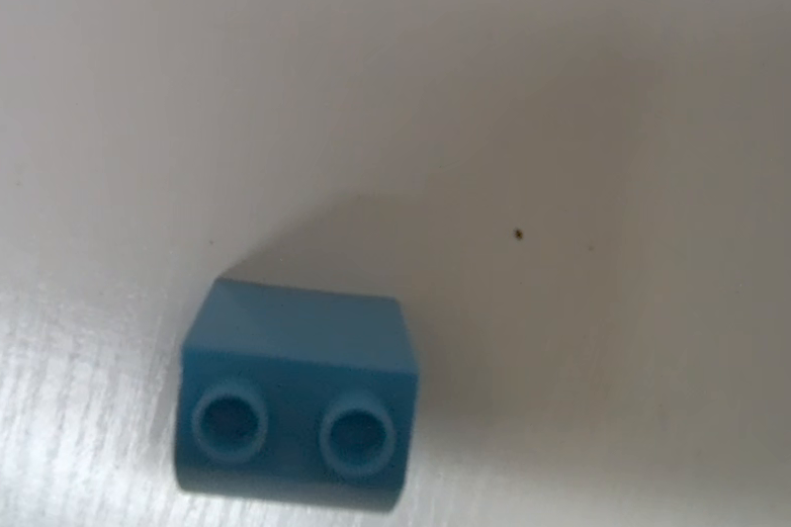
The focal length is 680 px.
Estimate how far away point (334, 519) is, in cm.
12.4
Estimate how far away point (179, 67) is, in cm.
10.8
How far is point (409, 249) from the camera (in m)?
0.115
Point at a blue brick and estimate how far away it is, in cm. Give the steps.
Pixel: (301, 370)
Opposite edges: (181, 381), (415, 407)
Apparent size = √((415 − 181)² + (407 − 381)²) = 235 px
Physical size ≈ 3.0 cm
Depth = focal length × physical size ÷ apparent size = 680 × 3.0 ÷ 235 = 8.7 cm
